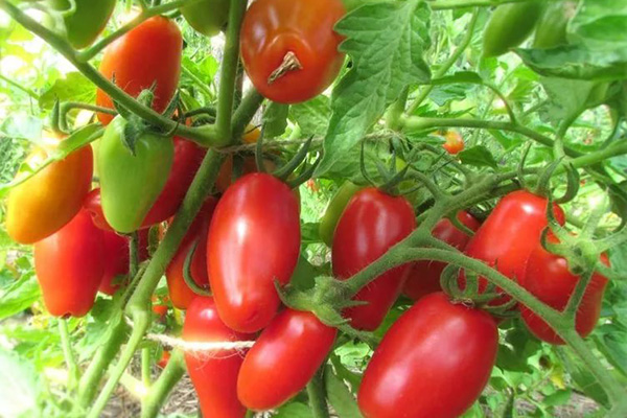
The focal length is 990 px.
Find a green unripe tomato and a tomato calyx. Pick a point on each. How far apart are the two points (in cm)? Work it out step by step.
Green unripe tomato: pixel (132, 175), depth ≈ 43.8 cm
Tomato calyx: pixel (326, 304), depth ≈ 43.3 cm
Offset across the image ≈ 10.3 cm
Depth offset = 43.8 - 43.3 = 0.5 cm
Straight-line distance = sqrt(offset across the image^2 + depth offset^2) = sqrt(10.3^2 + 0.5^2) = 10.3 cm
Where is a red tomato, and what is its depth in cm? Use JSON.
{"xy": [253, 249], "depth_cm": 43.3}
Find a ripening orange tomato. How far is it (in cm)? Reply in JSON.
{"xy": [49, 195], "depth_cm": 47.0}
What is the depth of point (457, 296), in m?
0.44
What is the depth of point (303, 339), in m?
0.43
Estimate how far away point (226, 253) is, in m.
0.44
